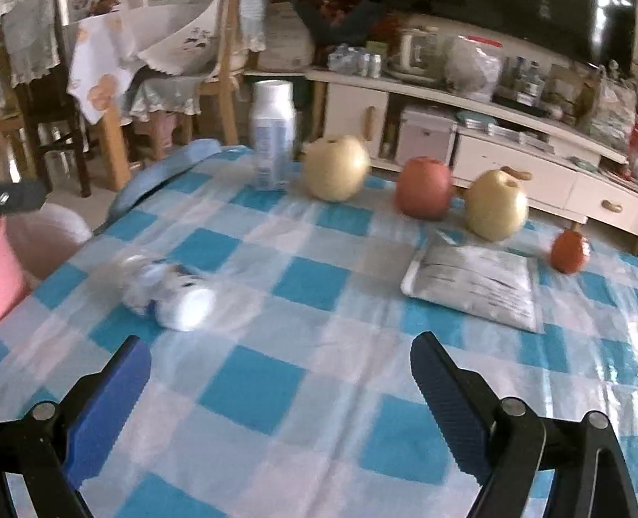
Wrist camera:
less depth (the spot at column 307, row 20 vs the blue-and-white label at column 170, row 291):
blue-and-white label at column 170, row 291
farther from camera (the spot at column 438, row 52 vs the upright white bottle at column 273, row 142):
spot at column 438, row 52
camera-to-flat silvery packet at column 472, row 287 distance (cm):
27.7
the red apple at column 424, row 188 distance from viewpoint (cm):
36.2
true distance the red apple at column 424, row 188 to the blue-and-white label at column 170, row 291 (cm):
28.0
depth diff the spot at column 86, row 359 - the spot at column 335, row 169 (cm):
-16.5
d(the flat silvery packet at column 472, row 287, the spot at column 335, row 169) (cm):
19.4
